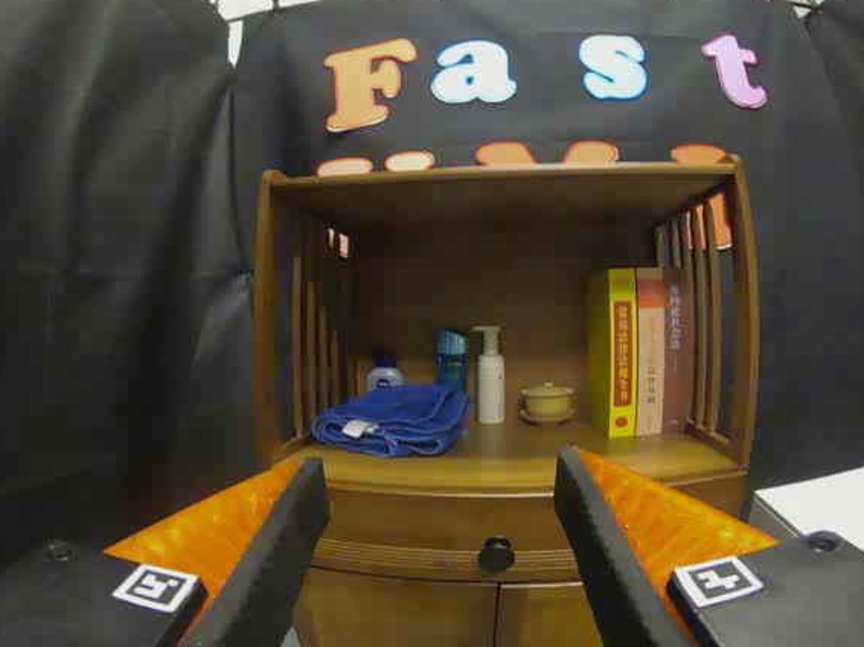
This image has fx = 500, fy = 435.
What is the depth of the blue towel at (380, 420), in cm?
71.1
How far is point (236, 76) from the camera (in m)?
1.595
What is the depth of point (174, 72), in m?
1.227
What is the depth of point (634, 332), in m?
0.713
